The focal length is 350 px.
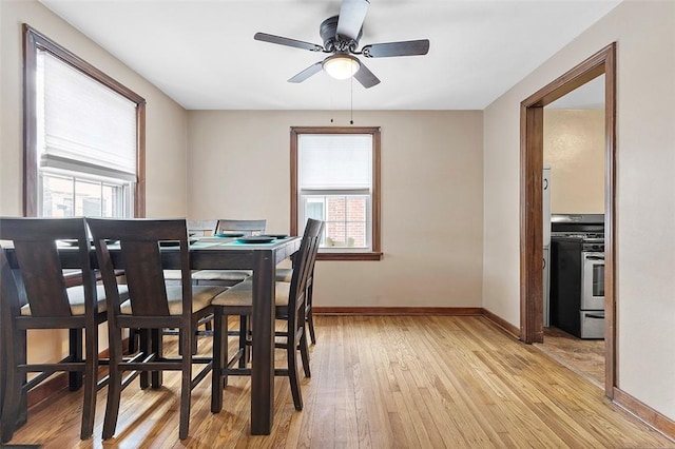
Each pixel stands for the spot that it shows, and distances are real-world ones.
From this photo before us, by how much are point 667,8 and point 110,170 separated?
3699 millimetres

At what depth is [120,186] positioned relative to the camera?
3.06 m

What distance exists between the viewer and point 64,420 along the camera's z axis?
6.23 feet

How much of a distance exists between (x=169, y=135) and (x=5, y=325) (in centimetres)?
248

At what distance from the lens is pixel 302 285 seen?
212 cm

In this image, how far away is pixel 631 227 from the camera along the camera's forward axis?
6.66 ft

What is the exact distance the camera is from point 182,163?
13.2 feet

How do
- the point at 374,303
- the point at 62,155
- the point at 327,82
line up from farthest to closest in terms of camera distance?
the point at 374,303 > the point at 327,82 > the point at 62,155

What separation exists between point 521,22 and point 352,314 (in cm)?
315

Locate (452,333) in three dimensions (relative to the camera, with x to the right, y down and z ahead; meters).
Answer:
(1.12, 1.06, 3.41)

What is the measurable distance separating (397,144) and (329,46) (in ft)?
6.40

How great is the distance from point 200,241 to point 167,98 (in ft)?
7.02

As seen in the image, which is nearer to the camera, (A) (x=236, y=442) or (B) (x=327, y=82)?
(A) (x=236, y=442)

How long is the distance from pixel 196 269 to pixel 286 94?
96.8 inches

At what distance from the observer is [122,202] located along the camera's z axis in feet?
10.1

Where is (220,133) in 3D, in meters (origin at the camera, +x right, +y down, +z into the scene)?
(-1.38, -1.08, 4.13)

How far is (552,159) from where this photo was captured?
4047mm

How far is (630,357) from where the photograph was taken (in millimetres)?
2023

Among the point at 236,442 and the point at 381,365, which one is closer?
the point at 236,442

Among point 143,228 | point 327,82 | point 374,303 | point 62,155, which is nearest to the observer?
point 143,228

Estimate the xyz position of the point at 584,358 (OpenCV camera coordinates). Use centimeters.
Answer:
(199, 108, 282)

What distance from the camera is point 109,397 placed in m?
1.71

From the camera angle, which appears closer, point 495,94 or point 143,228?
point 143,228
